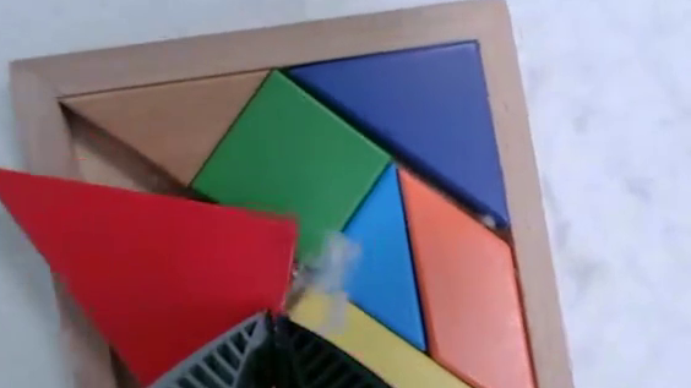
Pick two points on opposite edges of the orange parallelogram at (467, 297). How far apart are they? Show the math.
Physical size ~ 2.4 cm
Endpoints: (421, 306), (519, 289)
Size in the image = sqrt((519 - 421)**2 + (306 - 289)**2) = 99 px
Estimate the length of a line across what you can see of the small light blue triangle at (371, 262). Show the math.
Physical size ~ 1.4 cm
Endpoints: (350, 266), (410, 255)
Size in the image = sqrt((410 - 350)**2 + (266 - 255)**2) = 61 px
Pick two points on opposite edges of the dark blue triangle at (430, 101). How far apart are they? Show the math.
Physical size ~ 3.0 cm
Endpoints: (392, 153), (476, 41)
Size in the image = sqrt((476 - 392)**2 + (153 - 41)**2) = 140 px
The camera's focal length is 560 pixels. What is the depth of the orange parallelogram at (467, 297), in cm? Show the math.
Distance from the camera = focal length * physical size / size in the image = 560 * 2.4 / 99 = 13.6 cm
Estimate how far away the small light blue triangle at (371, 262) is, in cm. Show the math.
Distance from the camera = focal length * physical size / size in the image = 560 * 1.4 / 61 = 12.9 cm
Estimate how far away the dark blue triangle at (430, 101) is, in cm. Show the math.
Distance from the camera = focal length * physical size / size in the image = 560 * 3.0 / 140 = 12.0 cm
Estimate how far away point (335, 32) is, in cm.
12.1
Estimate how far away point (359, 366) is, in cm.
9.9
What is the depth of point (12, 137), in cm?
12.0
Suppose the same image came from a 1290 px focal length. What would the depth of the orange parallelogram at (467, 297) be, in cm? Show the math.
Distance from the camera = focal length * physical size / size in the image = 1290 * 2.4 / 99 = 31.3 cm
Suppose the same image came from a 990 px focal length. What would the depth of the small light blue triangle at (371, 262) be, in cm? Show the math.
Distance from the camera = focal length * physical size / size in the image = 990 * 1.4 / 61 = 22.7 cm
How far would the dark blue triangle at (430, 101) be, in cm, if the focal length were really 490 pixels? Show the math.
Distance from the camera = focal length * physical size / size in the image = 490 * 3.0 / 140 = 10.5 cm
